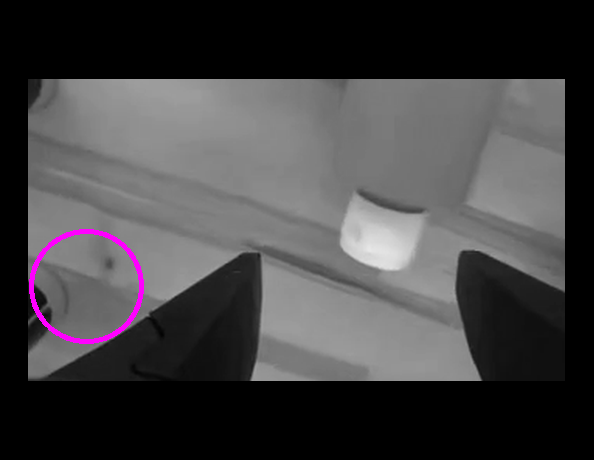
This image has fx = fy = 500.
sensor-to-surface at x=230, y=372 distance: 0.08 m.
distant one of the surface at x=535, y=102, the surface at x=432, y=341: The surface at x=432, y=341.
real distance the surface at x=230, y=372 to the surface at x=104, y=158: 0.15 m.
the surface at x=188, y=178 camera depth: 0.21 m.
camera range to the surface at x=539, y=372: 0.08 m.
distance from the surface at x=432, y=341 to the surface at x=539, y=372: 0.15 m.
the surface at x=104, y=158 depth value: 0.21 m.
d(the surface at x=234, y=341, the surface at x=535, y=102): 0.15 m.
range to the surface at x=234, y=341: 0.08 m.
